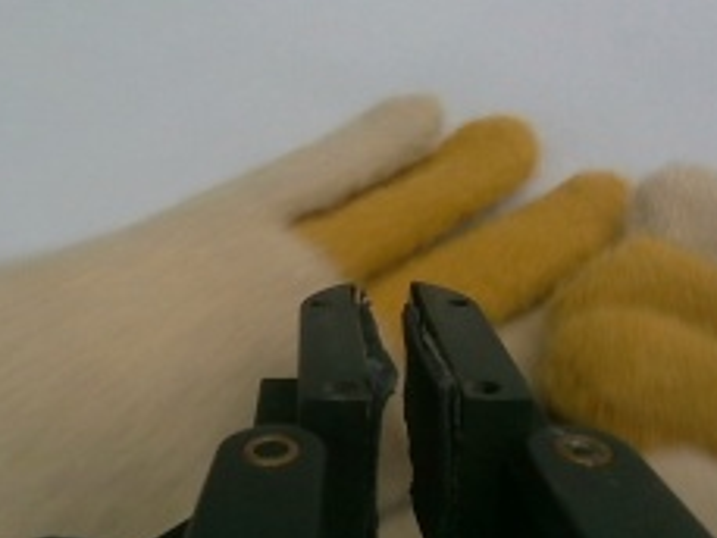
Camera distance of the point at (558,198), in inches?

~6.2 in

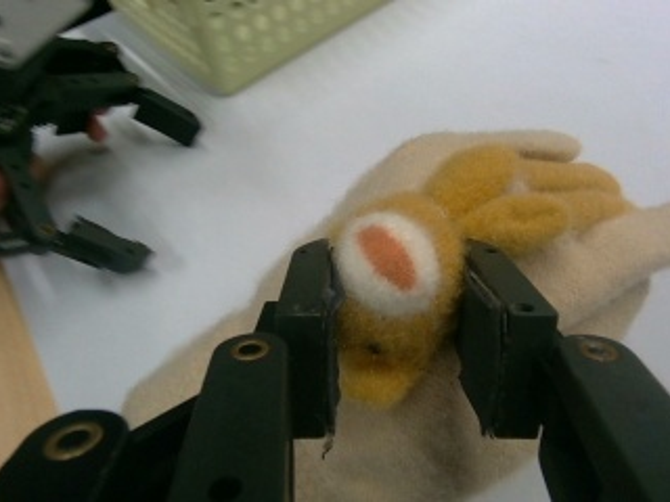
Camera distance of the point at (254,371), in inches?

~2.7 in

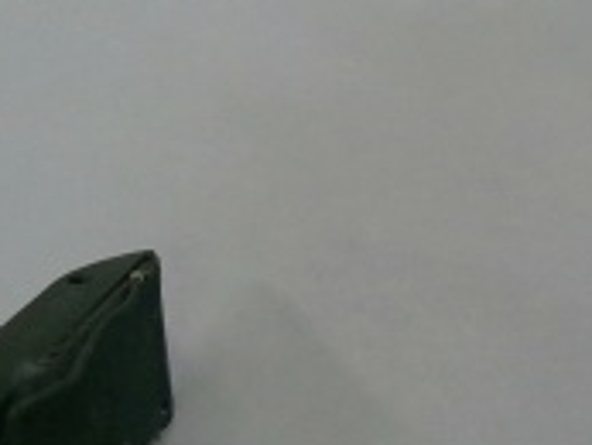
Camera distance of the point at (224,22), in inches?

~5.6 in

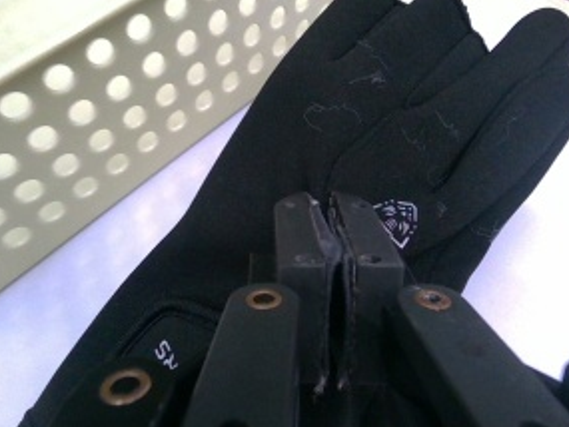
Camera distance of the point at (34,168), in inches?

~5.7 in

